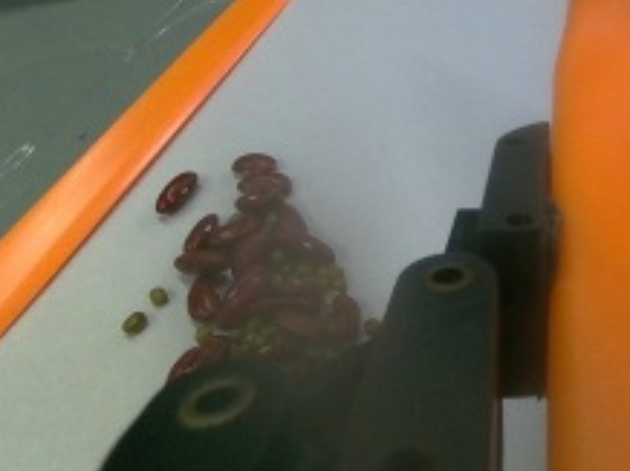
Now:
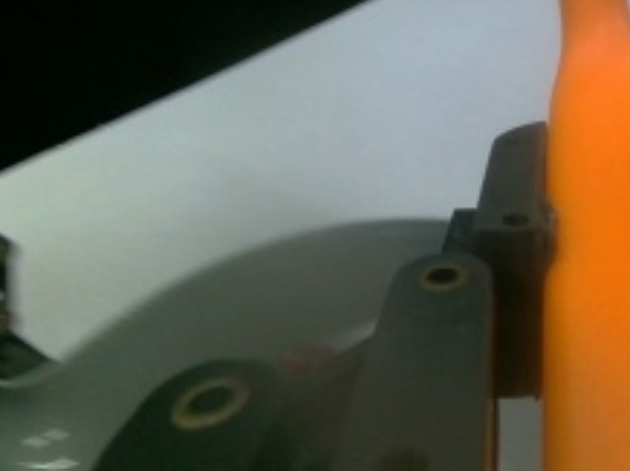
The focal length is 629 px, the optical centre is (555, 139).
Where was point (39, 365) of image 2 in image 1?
moved
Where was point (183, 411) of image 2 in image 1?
on the gripper
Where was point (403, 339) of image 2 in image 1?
on the gripper
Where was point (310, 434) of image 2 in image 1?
on the gripper
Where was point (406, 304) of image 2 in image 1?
on the gripper
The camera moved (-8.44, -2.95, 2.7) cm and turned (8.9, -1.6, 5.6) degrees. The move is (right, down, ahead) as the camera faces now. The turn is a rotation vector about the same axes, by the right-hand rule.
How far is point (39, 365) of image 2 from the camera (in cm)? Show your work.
Match in image 1: it moved, so can't triangulate
Depth ≈ 17.3 cm
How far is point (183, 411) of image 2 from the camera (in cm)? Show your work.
Match in image 1: it moves with the camera, so can't triangulate
Depth ≈ 5.6 cm
